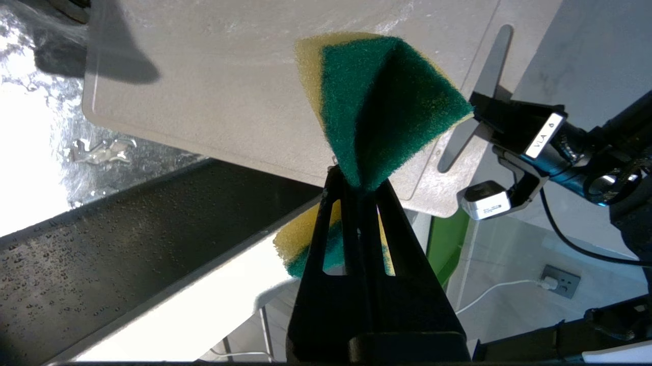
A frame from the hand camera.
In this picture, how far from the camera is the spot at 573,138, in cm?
Its depth is about 31.3 cm.
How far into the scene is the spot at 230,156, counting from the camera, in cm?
Approximately 29.1 cm.
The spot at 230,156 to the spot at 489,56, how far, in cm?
I'd say 26.3 cm.
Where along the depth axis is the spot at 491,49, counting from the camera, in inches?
I'd say 12.4 in.
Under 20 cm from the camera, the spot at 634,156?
nope
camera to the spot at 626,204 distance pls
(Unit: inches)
It's about 12.3 in away.
